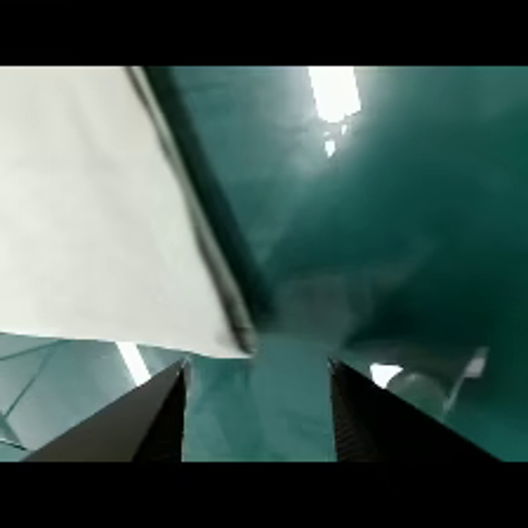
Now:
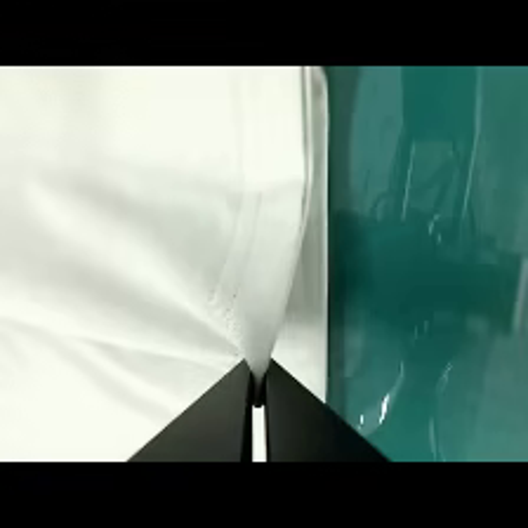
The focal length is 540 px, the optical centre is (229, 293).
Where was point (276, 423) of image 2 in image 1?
on the gripper
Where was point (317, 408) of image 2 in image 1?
on the gripper
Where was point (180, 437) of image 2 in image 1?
on the gripper
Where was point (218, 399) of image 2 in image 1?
on the gripper
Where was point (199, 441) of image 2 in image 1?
on the gripper
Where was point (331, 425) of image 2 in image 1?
on the gripper
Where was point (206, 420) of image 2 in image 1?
on the gripper
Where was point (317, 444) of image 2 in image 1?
on the gripper
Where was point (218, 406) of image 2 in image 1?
on the gripper
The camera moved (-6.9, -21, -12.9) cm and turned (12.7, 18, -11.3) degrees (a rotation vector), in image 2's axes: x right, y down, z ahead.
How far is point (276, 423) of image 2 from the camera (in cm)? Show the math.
Same point in image 1: it moves with the camera, so can't triangulate
Estimated depth: about 13.5 cm
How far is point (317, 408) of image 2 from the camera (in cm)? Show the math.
Same point in image 1: it moves with the camera, so can't triangulate
Estimated depth: about 13.0 cm
